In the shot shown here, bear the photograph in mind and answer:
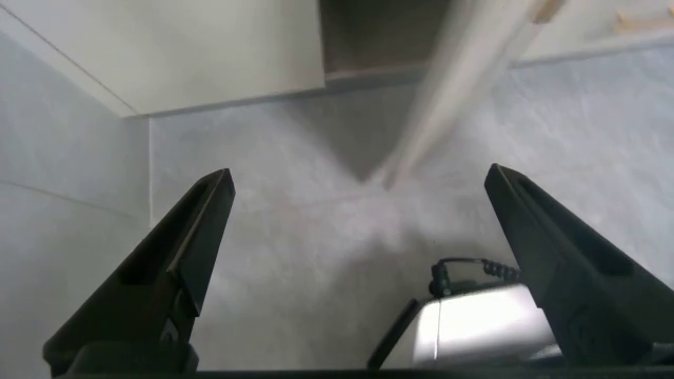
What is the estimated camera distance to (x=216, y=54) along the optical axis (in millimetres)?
569

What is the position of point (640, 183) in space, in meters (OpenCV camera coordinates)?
(0.674, -0.024, 0.756)

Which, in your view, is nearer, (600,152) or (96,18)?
(96,18)

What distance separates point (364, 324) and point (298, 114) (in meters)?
0.488

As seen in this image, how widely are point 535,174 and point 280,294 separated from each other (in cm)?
62.2

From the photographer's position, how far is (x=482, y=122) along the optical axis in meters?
0.807

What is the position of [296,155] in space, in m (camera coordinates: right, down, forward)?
(-0.088, -0.090, 0.795)

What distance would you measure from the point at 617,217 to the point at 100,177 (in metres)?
1.041

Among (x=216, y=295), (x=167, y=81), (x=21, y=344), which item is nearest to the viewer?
(x=21, y=344)

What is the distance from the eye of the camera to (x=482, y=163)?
78.7cm

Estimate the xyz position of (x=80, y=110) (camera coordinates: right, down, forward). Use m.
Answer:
(-0.434, -0.144, 0.589)

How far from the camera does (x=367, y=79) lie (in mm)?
745

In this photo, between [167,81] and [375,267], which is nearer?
[167,81]

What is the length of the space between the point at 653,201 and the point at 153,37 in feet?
3.345

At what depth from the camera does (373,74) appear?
2.310 feet

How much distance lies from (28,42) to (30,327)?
395mm

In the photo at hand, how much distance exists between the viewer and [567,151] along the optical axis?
784 millimetres

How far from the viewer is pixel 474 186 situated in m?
0.775

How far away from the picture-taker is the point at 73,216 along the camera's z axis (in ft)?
1.797

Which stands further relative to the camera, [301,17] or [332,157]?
[332,157]

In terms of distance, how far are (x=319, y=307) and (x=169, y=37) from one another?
1.824 ft

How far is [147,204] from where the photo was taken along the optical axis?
2.502 feet

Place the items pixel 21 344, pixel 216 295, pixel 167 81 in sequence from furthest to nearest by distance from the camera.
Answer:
1. pixel 216 295
2. pixel 167 81
3. pixel 21 344
